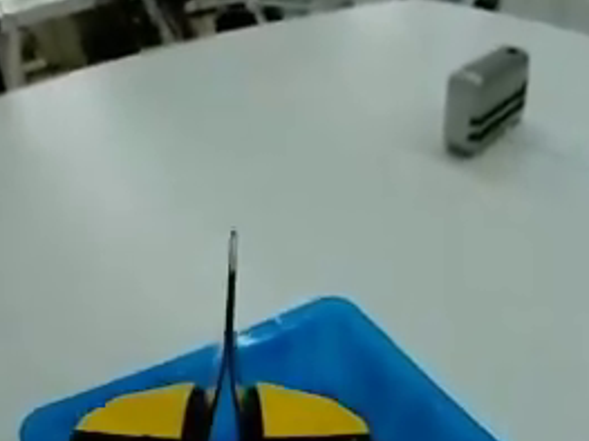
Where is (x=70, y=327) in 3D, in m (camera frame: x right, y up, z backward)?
(-0.114, -0.060, -0.224)

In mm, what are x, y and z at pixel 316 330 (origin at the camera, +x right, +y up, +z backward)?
(9, -39, -166)

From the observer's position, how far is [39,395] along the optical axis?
0.19m

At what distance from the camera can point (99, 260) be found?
10.62 inches

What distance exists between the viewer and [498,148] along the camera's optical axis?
37.8 cm

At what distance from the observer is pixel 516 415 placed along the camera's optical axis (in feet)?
0.59

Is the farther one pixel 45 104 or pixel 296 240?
pixel 45 104

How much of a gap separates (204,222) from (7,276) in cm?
13.3

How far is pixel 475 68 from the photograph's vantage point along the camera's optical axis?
34.9 centimetres

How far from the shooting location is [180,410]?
89mm

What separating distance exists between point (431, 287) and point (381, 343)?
106 mm

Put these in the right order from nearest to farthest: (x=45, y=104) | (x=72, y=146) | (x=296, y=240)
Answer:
(x=296, y=240) → (x=72, y=146) → (x=45, y=104)

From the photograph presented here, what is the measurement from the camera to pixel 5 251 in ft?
0.89

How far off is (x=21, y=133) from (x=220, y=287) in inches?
13.45

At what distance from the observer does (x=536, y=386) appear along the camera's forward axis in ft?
0.62

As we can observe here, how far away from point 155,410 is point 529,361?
0.18 metres

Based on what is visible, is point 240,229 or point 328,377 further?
point 240,229

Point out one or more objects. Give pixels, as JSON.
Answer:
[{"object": "strip", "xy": [229, 310]}]
